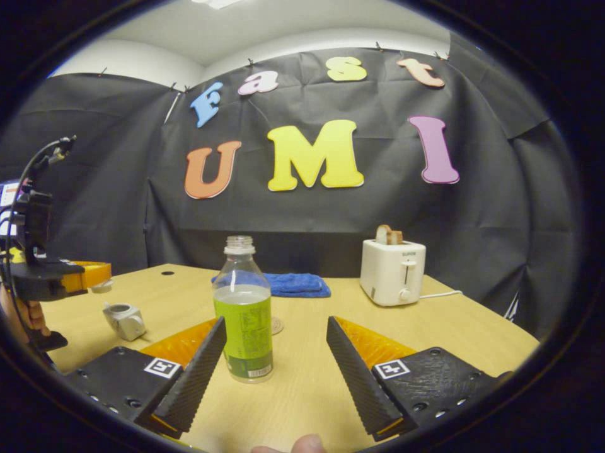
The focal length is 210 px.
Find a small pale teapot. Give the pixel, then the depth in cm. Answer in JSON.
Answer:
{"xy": [124, 321], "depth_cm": 19.0}

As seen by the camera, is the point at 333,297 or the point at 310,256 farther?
the point at 310,256

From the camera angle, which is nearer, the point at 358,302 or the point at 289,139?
the point at 358,302

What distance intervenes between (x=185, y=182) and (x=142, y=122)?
0.723 m

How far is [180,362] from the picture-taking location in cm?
6.3

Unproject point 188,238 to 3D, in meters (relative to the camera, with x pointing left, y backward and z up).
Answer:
(0.542, -0.846, -0.065)

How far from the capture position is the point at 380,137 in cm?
63.5

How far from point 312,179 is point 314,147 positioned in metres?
0.150

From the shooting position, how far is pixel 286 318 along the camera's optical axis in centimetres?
38.6

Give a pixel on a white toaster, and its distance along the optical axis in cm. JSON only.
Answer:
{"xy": [392, 272], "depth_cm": 41.0}

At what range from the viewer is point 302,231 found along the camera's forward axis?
695mm

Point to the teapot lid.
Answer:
[102,287]

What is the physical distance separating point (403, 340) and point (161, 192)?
1274mm

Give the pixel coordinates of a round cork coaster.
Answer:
[276,326]

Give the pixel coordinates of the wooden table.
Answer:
[442, 327]

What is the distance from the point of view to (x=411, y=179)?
1.909ft

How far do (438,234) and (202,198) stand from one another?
0.983 m

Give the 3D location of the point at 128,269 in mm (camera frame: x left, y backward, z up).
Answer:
(934, -765, -264)

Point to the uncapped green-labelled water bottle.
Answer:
[247, 314]

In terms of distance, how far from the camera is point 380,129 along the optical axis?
0.637 metres

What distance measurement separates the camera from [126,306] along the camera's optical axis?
0.750 ft

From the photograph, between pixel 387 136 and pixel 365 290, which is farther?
pixel 387 136

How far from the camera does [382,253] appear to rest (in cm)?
43.1
